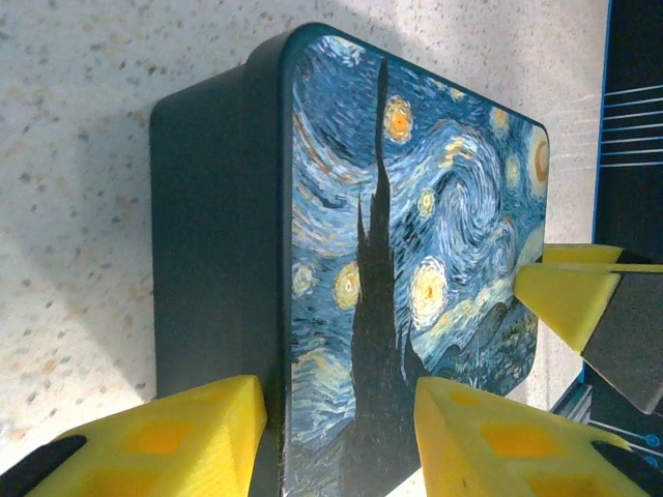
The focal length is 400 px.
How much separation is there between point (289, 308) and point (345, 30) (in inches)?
6.45

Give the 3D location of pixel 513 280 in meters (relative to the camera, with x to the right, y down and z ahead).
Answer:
(0.082, 0.015, 0.182)

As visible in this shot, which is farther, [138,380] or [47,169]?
[138,380]

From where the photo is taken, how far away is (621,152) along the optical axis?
2.043 ft

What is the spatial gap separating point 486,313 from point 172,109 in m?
0.14

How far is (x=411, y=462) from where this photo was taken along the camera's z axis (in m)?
0.13

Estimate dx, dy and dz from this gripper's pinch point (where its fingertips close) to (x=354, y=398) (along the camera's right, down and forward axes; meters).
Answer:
(0.005, 0.005, 0.013)

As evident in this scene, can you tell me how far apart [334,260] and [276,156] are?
1.10 inches

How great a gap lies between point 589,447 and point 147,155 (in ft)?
0.46

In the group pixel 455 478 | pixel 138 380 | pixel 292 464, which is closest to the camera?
pixel 455 478

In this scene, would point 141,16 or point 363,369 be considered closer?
point 363,369

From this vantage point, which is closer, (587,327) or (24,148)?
(24,148)

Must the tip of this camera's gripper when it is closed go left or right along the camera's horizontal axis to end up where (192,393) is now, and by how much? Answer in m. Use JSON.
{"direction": "left", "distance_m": 0.029}

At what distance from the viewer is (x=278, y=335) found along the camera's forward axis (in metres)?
0.09

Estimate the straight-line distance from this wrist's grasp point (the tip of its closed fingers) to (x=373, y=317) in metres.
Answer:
0.02

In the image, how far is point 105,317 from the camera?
130mm

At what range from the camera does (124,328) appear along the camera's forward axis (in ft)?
0.44

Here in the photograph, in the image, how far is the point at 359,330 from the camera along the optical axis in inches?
4.14

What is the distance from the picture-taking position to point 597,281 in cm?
15.7

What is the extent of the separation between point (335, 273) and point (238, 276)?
0.078ft

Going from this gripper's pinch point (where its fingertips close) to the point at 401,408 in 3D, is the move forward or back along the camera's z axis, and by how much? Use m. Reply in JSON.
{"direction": "forward", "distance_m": 0.030}

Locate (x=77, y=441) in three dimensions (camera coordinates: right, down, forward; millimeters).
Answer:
(-40, 30, 62)

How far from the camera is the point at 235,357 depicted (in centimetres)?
10.3

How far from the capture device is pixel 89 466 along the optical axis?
0.06 meters

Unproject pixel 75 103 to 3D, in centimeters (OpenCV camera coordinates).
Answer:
(-7.7, -4.3, 11.9)

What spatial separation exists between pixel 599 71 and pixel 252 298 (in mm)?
663

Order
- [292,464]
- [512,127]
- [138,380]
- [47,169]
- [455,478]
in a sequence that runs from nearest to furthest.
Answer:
[455,478] < [292,464] < [47,169] < [138,380] < [512,127]
